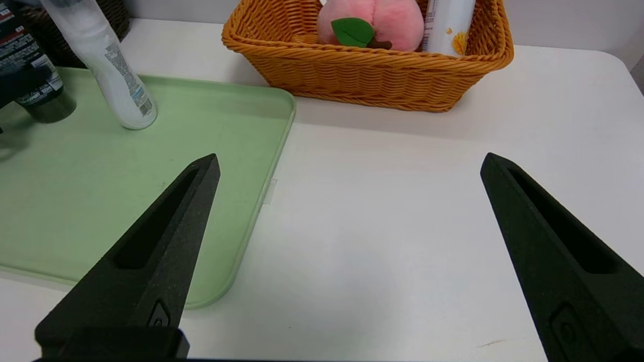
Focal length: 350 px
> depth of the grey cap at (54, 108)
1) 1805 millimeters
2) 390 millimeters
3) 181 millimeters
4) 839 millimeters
2
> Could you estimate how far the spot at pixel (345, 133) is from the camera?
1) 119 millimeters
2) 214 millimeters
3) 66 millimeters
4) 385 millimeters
4
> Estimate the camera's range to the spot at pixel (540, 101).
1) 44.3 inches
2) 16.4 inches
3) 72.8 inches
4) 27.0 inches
2
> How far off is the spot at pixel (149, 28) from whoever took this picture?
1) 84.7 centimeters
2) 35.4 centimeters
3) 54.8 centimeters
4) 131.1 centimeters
3
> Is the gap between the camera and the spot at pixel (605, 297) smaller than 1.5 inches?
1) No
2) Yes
1
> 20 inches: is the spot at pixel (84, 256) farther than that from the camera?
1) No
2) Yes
1
